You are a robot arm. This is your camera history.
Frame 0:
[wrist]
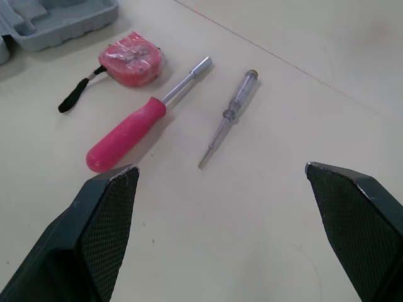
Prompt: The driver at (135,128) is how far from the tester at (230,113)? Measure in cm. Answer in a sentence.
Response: The estimated distance from the driver at (135,128) to the tester at (230,113) is 9.2cm.

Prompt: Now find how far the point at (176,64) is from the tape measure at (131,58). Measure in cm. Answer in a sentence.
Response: The straight-line distance between the tape measure at (131,58) and the point at (176,64) is 4.8cm.

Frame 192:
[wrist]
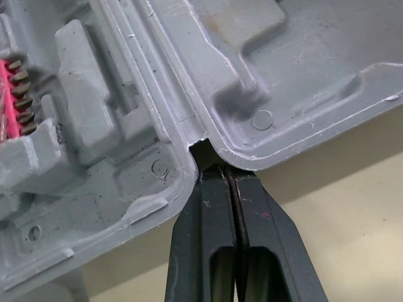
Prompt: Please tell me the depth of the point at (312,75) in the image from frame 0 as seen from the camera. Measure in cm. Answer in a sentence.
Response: Relative to the camera, the point at (312,75) in the image from frame 0 sits at a depth of 28.8cm.

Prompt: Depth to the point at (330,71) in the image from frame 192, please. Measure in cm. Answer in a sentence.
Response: The range from the camera to the point at (330,71) in the image from frame 192 is 9.1cm.

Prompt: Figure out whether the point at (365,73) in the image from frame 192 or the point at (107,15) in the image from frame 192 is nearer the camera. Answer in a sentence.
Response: Between the point at (365,73) in the image from frame 192 and the point at (107,15) in the image from frame 192, the nearer to the camera turns out to be the point at (365,73) in the image from frame 192.

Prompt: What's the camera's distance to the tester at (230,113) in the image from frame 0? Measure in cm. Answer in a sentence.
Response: The camera is separated from the tester at (230,113) in the image from frame 0 by 24.4cm.

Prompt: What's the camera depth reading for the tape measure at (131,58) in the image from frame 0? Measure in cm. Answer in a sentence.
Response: Seen from the camera, the tape measure at (131,58) in the image from frame 0 lies at a depth of 25.7cm.

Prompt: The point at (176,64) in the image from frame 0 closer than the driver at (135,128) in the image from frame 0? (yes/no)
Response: no

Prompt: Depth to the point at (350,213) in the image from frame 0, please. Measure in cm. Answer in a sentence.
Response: The photo places the point at (350,213) in the image from frame 0 at a depth of 7.2cm.

